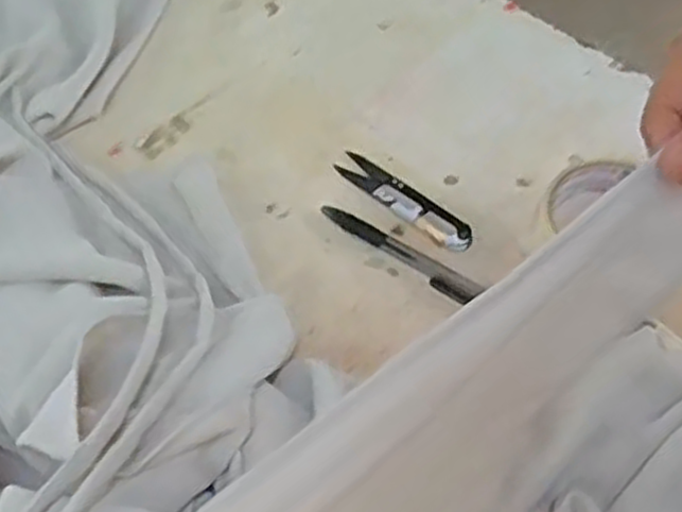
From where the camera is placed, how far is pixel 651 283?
27.1 cm

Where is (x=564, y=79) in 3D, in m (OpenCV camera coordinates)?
(0.160, -0.126, 0.567)

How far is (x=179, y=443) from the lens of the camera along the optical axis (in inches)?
13.57

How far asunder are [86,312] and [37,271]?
0.054 m

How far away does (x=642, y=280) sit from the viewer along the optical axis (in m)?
0.267

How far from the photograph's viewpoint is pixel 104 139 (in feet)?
1.764

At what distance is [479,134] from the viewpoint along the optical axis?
0.539 metres

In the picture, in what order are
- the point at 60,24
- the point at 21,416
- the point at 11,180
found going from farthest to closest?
the point at 60,24 → the point at 11,180 → the point at 21,416

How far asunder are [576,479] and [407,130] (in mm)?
259

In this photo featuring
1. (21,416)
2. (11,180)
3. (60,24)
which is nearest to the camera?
(21,416)

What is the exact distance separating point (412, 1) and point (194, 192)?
0.243m

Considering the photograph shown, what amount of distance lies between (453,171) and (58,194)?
24.5 cm

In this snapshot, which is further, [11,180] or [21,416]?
[11,180]

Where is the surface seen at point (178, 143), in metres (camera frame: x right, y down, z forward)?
(-0.104, -0.073, 0.533)

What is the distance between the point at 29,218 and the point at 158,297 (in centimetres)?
11.6

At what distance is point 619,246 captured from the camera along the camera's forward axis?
0.833 ft

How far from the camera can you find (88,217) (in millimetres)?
491

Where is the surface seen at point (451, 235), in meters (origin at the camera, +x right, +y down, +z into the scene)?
(0.066, -0.013, 0.478)

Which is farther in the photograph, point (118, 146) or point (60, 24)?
point (60, 24)

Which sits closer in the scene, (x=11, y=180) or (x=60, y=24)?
(x=11, y=180)

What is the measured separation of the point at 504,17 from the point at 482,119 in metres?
0.106

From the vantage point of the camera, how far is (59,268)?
0.462 meters

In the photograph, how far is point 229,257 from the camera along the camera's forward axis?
47.3 cm
